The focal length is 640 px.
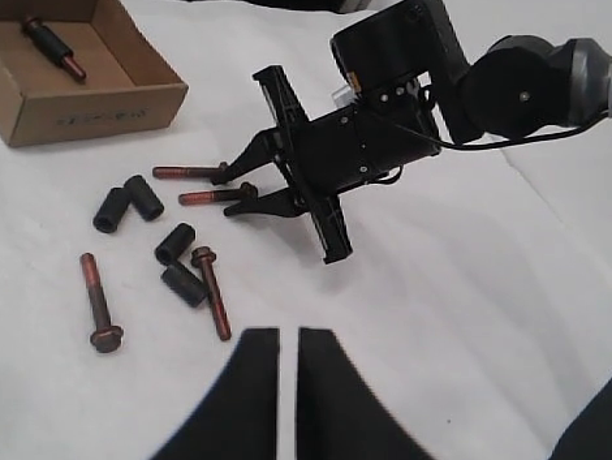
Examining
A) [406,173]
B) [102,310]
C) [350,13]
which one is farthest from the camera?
[350,13]

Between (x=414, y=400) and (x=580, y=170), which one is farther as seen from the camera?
(x=580, y=170)

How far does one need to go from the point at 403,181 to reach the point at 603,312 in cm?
28.1

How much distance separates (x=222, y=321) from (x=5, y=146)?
0.202 meters

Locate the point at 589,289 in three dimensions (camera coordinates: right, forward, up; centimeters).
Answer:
(33.4, 78.1, -7.0)

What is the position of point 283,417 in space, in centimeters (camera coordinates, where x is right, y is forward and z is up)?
(-1.6, 44.2, -12.7)

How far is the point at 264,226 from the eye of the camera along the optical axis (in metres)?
0.553

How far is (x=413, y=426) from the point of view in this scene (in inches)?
19.58

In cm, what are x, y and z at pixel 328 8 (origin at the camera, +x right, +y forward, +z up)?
(3.4, 95.6, 33.3)

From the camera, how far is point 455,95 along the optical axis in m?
0.411

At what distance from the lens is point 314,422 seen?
0.090 meters

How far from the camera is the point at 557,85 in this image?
38.5cm

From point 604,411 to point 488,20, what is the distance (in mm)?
516

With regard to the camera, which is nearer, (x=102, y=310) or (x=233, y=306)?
(x=102, y=310)

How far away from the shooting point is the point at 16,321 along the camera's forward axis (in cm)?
38.6

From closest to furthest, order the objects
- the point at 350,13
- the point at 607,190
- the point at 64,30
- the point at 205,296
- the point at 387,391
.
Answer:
the point at 205,296
the point at 387,391
the point at 64,30
the point at 607,190
the point at 350,13

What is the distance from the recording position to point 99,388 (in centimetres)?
38.7

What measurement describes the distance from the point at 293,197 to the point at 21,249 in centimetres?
19.0

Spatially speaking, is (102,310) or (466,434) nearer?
(102,310)

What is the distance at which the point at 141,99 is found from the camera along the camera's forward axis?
50.3cm

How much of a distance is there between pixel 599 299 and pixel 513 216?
13.5cm

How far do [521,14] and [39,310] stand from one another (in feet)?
2.330

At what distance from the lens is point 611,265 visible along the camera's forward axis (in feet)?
2.773
